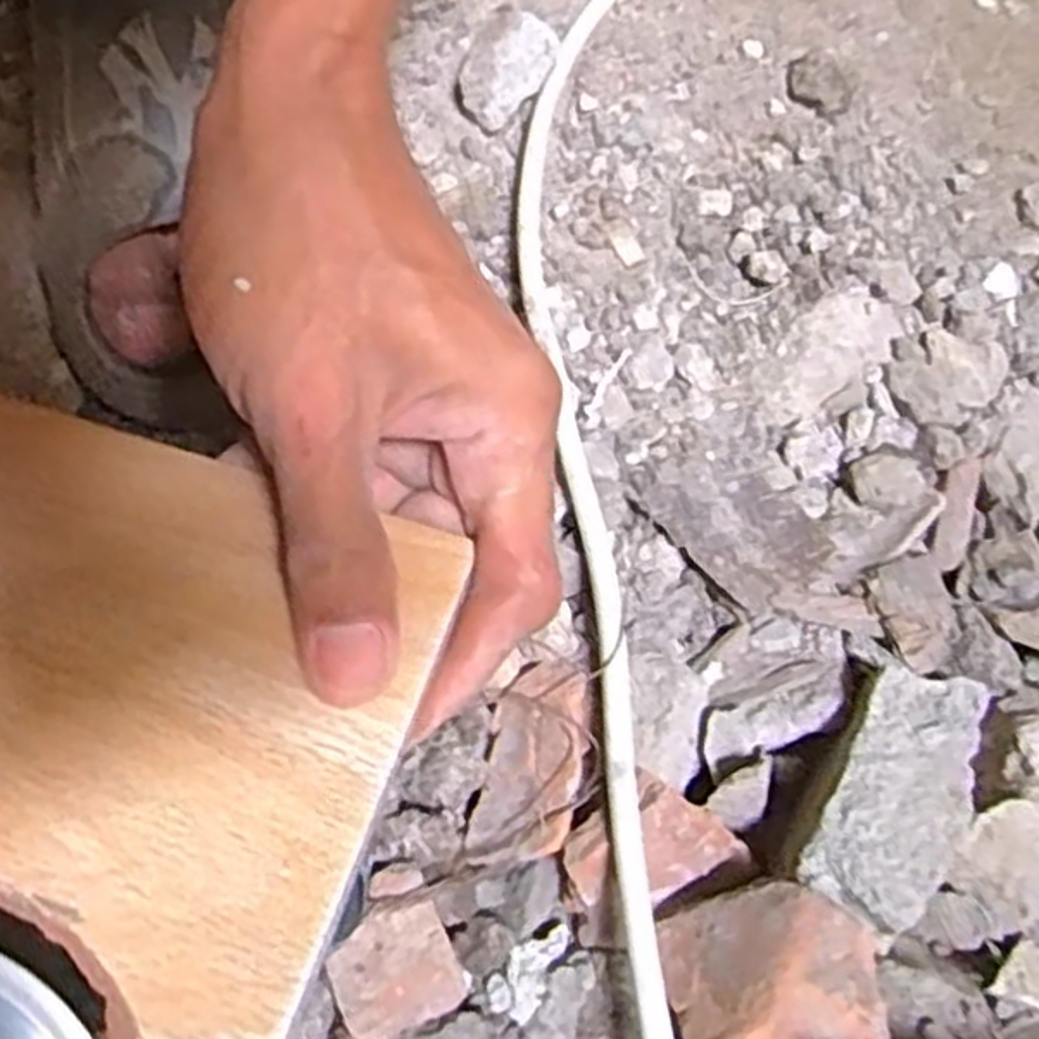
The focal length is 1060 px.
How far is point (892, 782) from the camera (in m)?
0.316
